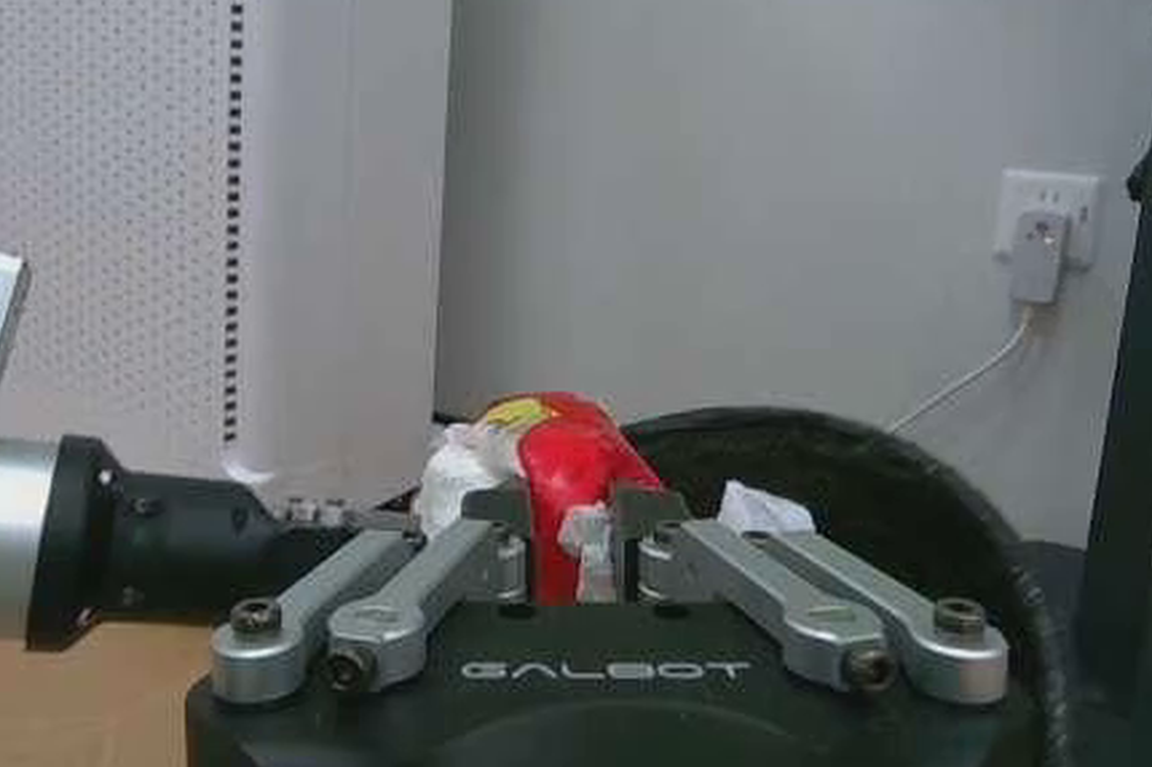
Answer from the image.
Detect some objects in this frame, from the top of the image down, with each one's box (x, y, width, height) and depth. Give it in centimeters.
1. white wall socket: [994, 169, 107, 99]; 97.2 cm
2. white power plug: [1010, 209, 62, 97]; 96.4 cm

